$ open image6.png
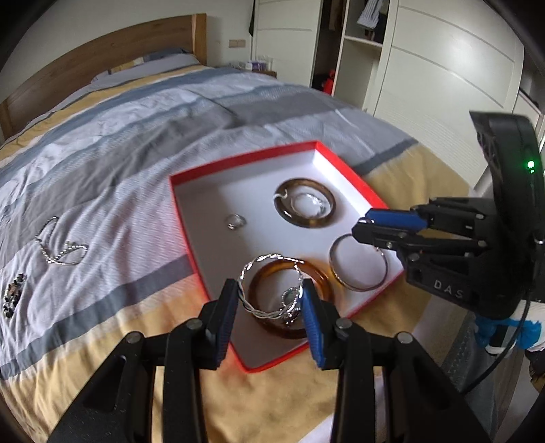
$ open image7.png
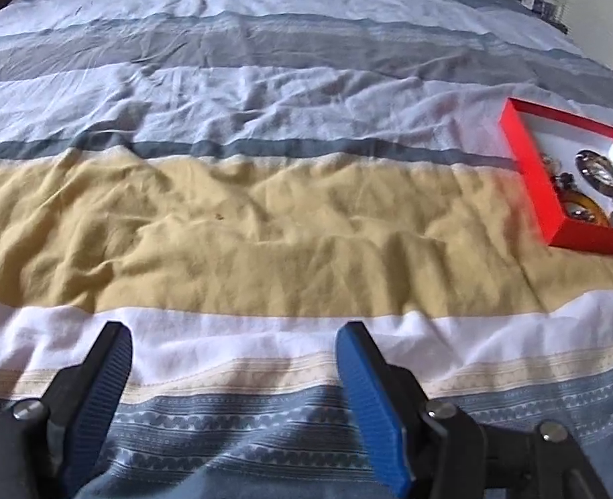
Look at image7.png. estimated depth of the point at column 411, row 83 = 51.6 centimeters
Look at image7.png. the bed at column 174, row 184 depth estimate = 33.8 centimeters
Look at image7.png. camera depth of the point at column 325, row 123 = 41.8 centimeters
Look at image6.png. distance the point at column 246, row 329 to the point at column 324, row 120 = 42.8 centimeters
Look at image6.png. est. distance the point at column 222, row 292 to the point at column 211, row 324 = 2.5 centimeters
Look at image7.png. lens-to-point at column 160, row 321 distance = 24.5 centimeters
